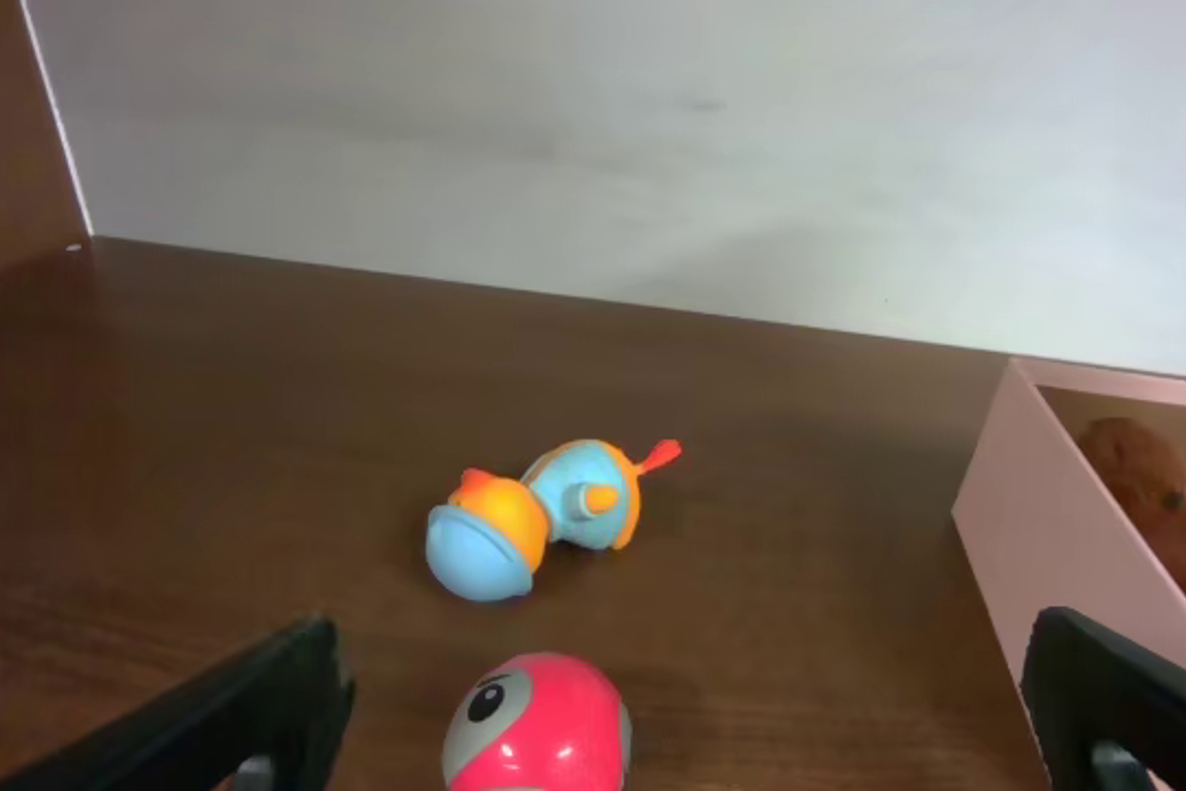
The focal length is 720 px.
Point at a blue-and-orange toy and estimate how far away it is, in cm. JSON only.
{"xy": [572, 504], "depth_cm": 32.9}
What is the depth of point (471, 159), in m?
0.583
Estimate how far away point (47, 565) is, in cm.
31.1
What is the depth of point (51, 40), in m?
0.563
